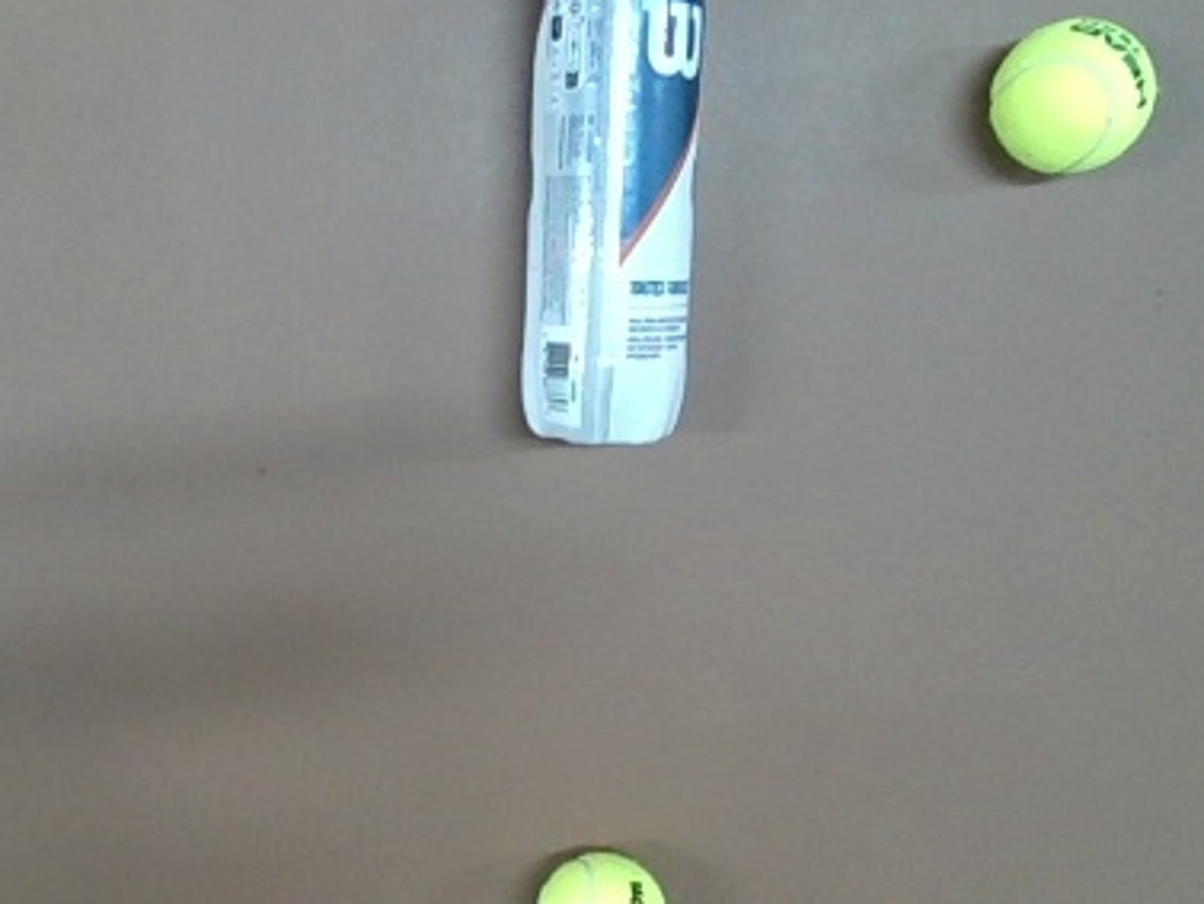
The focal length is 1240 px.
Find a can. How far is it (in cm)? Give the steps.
Pixel: (617, 196)
Opposite edges: (531, 191), (690, 200)
Span in pixels = sqrt((690 - 531)^2 + (200 - 191)^2) = 159 px
Actual span: about 6.9 cm
Distance = focal length * actual span / span in pixels = 1240 * 6.9 / 159 = 53.8 cm
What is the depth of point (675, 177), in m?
0.528
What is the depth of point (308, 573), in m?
0.633
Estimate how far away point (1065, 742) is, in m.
0.643
